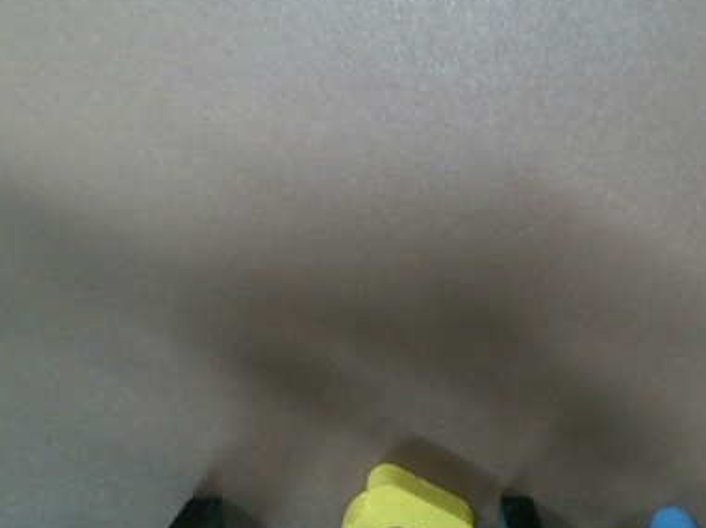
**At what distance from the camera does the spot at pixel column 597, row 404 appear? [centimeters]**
14.3 centimeters.

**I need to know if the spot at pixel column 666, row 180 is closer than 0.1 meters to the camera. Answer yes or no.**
No.

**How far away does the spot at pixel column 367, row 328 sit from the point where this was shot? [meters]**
0.143 meters.

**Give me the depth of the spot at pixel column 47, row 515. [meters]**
0.158 meters.

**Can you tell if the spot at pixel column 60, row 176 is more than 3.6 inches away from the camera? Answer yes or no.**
Yes.

